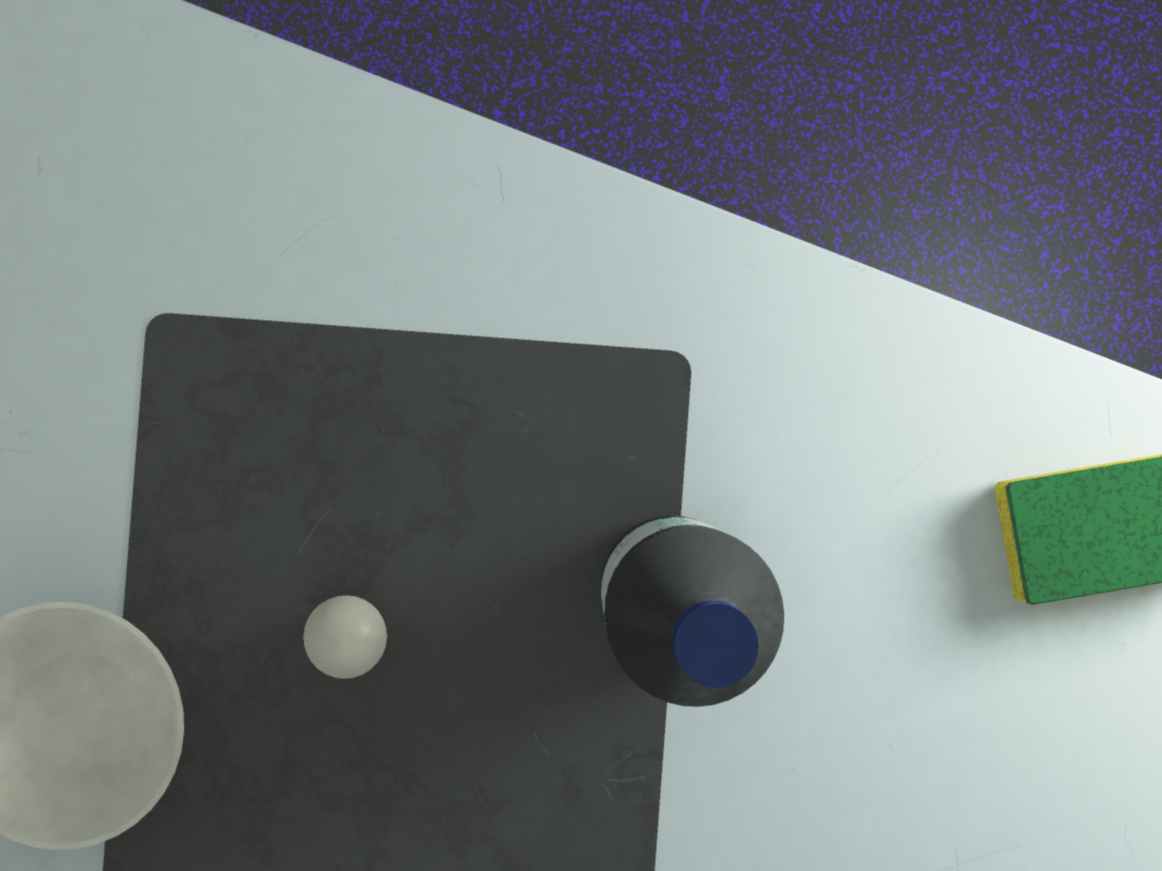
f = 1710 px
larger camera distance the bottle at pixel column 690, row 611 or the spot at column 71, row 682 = spot at column 71, row 682
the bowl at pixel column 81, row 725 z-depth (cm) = 90
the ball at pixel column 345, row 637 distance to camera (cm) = 87
